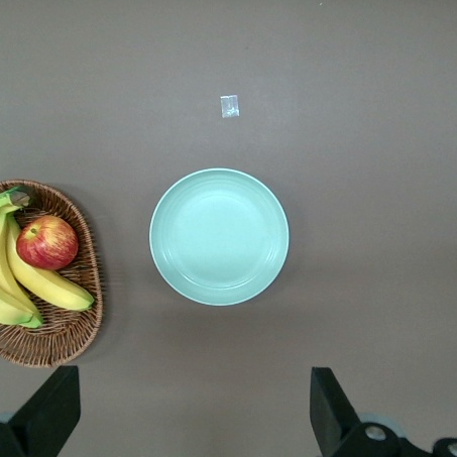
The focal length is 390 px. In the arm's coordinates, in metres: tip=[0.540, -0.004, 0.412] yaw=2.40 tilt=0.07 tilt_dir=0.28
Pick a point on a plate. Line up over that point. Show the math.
Plate: at (219, 223)
Going straight down, the gripper lands at: (224, 227)
Gap right in the picture ≈ -0.008 m
Gap up in the picture ≈ 0.006 m
Picture right, in the arm's axes = (cos(yaw), sin(yaw)) = (cos(2.40), sin(2.40)) = (-0.737, 0.675)
Picture up, in the arm's axes = (-sin(yaw), cos(yaw)) = (-0.675, -0.737)
Move = gap right · picture right + gap up · picture up = -0.008 · (-0.737, 0.675) + 0.006 · (-0.675, -0.737) = (0.002, -0.010) m
New position = tip + move = (0.540, -0.004) + (0.002, -0.010) = (0.542, -0.014) m
Distance to move = √(0.002² + (-0.010)²) = 0.010 m
Lined up to begin with (within 0.02 m)? 0.010 < 0.02, so yes
